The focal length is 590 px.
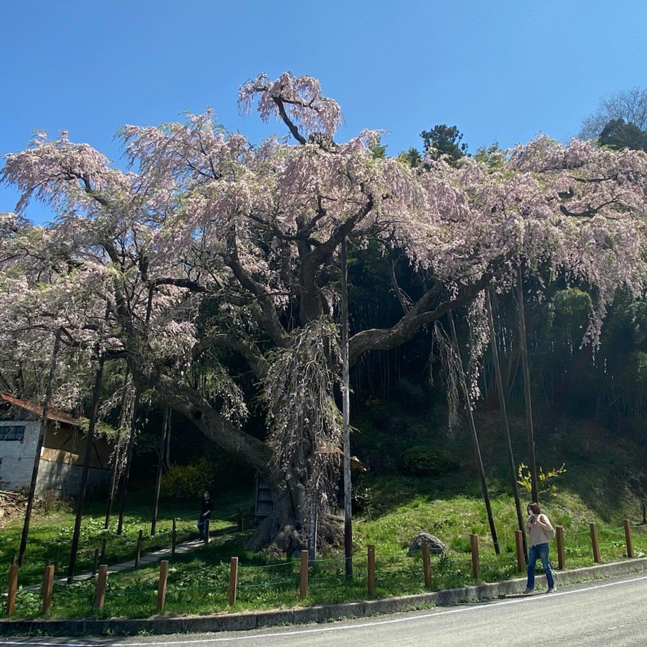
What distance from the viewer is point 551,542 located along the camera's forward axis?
1440 cm

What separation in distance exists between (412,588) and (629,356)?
61.2ft

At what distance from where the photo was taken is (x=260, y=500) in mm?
20266

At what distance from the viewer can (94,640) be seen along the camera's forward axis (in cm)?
871

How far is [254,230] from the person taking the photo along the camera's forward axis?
15977 millimetres

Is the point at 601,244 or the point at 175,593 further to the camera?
the point at 601,244

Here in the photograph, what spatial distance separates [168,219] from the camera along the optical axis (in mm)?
13570

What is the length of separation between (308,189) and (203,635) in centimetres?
896

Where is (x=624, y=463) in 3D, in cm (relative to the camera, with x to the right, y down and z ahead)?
(1278, 596, 2519)

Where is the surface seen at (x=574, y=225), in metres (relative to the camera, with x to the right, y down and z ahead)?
(5.72, -2.24, 13.54)

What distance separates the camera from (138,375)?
48.7 feet

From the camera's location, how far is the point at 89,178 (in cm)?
1532

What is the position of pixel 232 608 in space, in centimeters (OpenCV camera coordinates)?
(-144, 450, 935)

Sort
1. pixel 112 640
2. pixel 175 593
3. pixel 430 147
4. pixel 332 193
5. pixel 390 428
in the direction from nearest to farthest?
pixel 112 640 < pixel 175 593 < pixel 332 193 < pixel 430 147 < pixel 390 428

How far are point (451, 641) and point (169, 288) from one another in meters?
12.4

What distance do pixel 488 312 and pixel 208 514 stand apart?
10.3 m

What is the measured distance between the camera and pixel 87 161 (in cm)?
1501

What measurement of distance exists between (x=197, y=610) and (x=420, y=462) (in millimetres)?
16397

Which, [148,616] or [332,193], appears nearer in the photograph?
[148,616]

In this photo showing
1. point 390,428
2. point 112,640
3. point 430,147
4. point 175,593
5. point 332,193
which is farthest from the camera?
point 390,428

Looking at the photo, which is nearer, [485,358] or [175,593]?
[175,593]

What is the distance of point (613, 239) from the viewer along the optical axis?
44.6ft

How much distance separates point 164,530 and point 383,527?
8.11 metres
